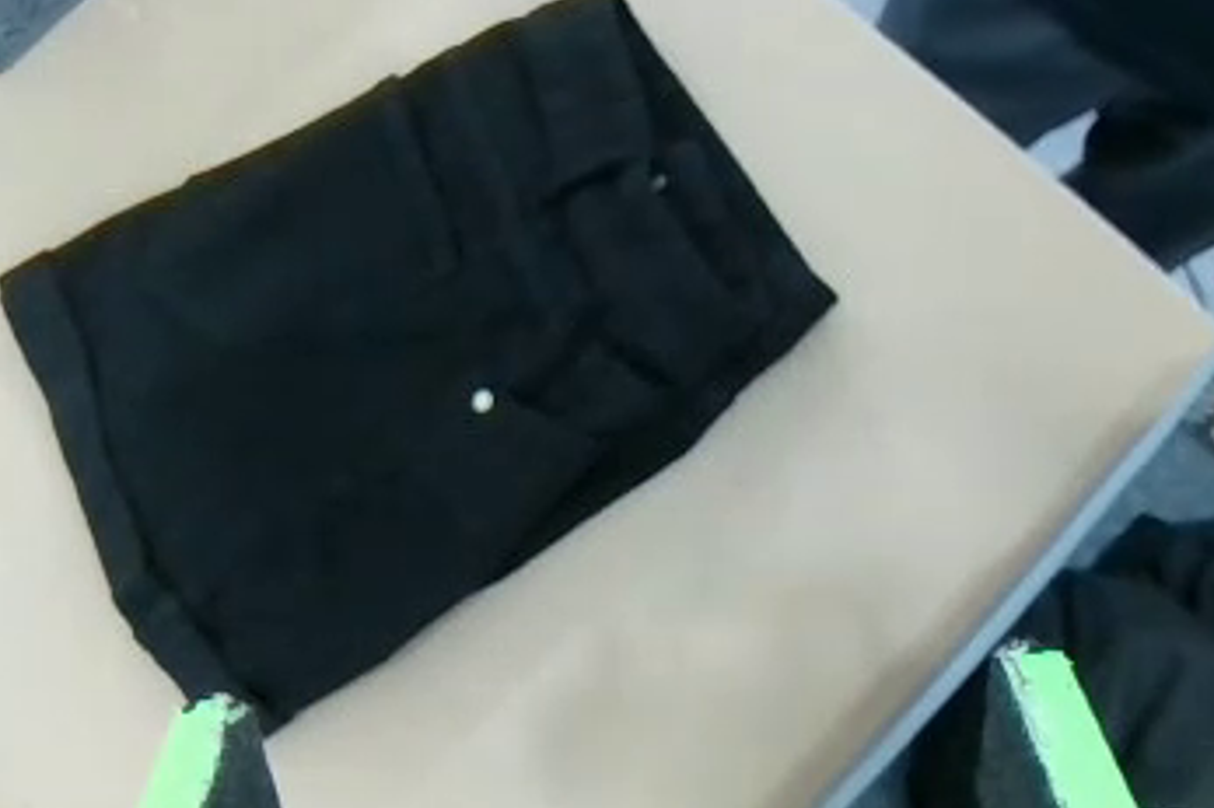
Query: What's the end-to-end length of the black cloth located at (355, 369)?
Result: 32.7 cm.
